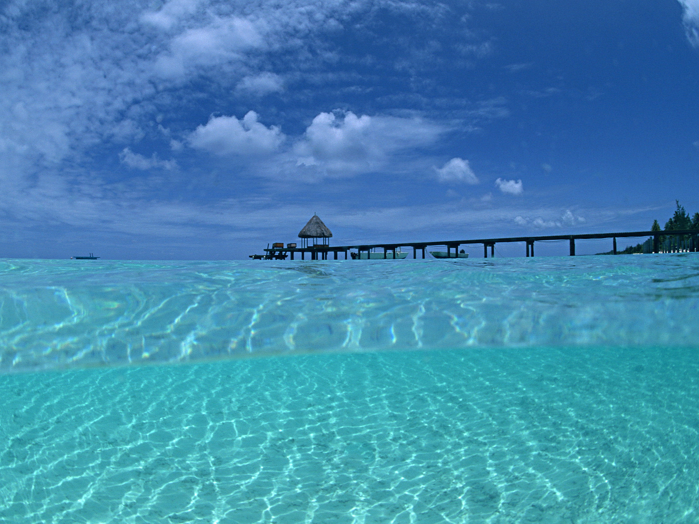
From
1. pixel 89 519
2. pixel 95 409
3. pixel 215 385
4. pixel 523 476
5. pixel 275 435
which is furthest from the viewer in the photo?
pixel 215 385

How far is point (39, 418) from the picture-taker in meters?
7.53

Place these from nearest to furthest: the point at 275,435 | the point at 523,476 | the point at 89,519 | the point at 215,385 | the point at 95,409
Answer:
the point at 89,519
the point at 523,476
the point at 275,435
the point at 95,409
the point at 215,385

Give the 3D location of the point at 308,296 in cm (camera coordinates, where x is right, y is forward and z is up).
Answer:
(-79, 772, -66)

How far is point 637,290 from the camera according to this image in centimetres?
811

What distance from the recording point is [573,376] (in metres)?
12.0

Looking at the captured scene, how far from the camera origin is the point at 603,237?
18.7 m

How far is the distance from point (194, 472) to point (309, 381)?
19.5 feet

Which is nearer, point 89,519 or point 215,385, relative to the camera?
point 89,519

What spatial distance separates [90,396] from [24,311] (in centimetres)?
314

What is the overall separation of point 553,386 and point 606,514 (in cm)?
616

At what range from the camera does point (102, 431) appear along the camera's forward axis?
6.69m

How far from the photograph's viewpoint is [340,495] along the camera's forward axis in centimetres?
510

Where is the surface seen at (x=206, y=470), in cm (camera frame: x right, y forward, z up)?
(-194, 545, -284)

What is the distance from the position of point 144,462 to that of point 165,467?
34 cm

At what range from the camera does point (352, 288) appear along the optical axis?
26.9 feet

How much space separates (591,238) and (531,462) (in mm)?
16152

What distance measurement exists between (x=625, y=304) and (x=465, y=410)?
3.80 m

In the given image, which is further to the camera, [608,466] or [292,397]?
[292,397]

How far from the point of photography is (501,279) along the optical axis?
9229 millimetres

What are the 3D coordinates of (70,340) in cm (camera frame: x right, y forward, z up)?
(-498, 712, -141)

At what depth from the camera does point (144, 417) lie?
7.35 m

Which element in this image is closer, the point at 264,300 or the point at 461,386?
the point at 264,300
